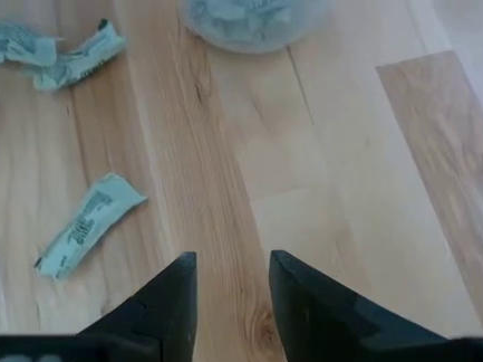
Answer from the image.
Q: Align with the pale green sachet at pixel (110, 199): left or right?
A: left
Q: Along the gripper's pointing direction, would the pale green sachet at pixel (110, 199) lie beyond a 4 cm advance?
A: yes
